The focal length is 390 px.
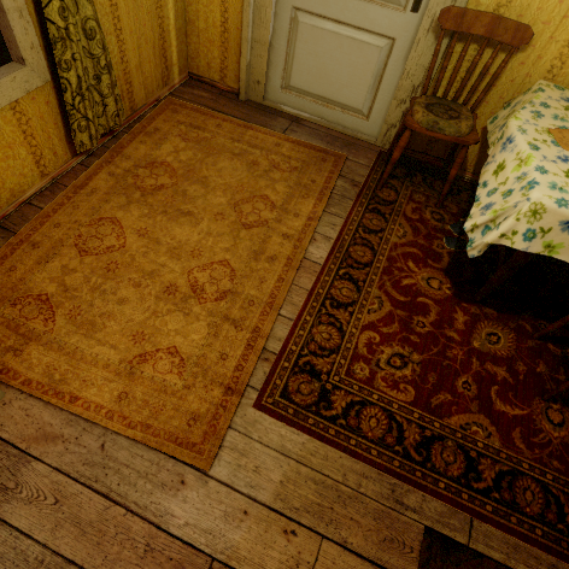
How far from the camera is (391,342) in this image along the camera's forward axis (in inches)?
87.9

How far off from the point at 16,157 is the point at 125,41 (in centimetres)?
118

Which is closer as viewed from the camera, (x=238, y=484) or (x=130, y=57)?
(x=238, y=484)

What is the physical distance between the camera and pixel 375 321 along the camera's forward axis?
7.58 feet

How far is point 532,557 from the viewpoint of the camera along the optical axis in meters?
1.69

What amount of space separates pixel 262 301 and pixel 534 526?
1.69 metres

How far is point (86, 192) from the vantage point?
259 centimetres

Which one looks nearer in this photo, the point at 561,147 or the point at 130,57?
the point at 561,147

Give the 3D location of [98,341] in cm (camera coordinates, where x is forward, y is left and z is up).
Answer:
(197, 97, -30)

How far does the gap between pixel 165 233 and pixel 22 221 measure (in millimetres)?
890

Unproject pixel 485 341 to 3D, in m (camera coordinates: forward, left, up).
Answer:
(2.34, -1.19, -0.35)

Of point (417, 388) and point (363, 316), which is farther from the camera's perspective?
point (363, 316)

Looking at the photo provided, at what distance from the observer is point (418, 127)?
103 inches

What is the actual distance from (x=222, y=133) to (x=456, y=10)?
1782 millimetres

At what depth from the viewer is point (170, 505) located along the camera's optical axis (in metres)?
1.59

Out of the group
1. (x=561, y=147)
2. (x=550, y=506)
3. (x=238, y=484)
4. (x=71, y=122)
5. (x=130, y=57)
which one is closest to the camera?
(x=238, y=484)

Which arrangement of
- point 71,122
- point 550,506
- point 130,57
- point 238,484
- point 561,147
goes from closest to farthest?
point 238,484 → point 550,506 → point 561,147 → point 71,122 → point 130,57

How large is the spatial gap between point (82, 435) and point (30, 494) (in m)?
0.28

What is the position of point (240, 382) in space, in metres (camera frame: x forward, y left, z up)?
(1.95, 0.23, -0.51)

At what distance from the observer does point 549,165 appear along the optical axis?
76.9 inches

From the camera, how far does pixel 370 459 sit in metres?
1.82

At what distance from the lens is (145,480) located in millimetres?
1634

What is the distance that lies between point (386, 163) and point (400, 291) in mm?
1329
